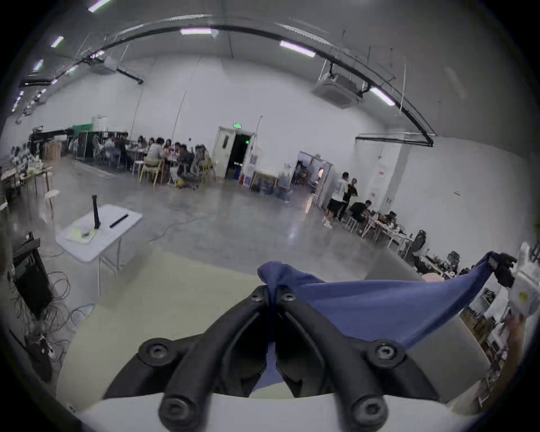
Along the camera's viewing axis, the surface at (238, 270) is 1.9 m out.
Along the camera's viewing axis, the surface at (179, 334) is 0.6 m out.
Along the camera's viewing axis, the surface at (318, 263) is 2.7 m out.
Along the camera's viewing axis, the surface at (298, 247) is 3.0 m out.
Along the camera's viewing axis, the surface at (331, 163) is 6.7 m out.
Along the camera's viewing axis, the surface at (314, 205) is 7.1 m out.
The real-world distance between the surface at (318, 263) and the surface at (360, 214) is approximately 3.3 m.
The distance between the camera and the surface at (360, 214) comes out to 4.9 m.
